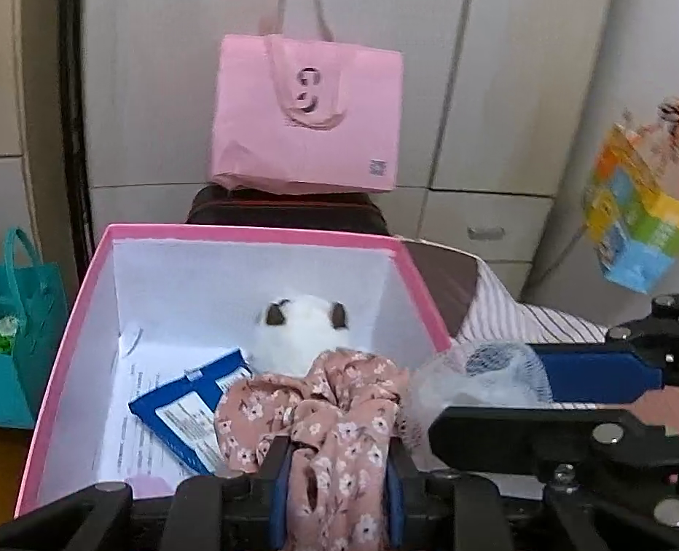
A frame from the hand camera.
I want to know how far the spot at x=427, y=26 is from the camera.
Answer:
93.2 cm
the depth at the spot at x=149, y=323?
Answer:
37.8 cm
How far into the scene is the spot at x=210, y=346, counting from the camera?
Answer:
39.4 cm
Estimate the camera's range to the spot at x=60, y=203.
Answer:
114.7 cm
